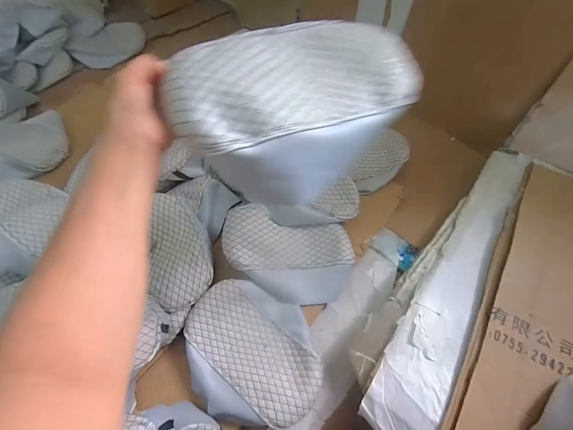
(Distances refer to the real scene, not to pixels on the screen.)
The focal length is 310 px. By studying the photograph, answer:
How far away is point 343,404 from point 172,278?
1.413 ft

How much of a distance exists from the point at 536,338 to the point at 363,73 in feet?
1.78

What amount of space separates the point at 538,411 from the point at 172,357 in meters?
0.65

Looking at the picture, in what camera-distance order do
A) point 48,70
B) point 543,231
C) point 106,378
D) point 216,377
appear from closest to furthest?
point 106,378 → point 216,377 → point 543,231 → point 48,70

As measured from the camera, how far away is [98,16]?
123.4cm

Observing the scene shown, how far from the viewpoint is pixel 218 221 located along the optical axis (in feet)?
2.51

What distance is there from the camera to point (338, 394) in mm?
616

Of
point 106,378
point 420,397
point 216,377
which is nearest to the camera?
point 106,378

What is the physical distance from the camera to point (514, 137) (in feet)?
2.63

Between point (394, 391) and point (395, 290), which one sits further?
point (395, 290)

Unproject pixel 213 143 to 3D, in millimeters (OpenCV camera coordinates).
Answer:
(-74, -73, 312)

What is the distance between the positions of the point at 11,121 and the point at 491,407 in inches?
60.07

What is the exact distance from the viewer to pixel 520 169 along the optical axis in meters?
0.77

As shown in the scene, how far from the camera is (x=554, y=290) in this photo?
1.969 feet

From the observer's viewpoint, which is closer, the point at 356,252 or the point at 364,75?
the point at 364,75

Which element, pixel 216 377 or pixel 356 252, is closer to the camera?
pixel 216 377

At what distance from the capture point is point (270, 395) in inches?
22.02

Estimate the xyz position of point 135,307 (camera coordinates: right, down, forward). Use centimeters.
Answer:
(-12.9, 7.8, 26.1)

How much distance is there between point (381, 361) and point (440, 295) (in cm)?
18.0

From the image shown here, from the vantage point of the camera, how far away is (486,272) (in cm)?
63.1

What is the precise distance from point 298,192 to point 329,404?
477mm

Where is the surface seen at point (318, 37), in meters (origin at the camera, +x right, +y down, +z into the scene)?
(0.041, -0.226, 0.393)

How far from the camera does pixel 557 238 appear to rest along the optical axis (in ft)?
2.15
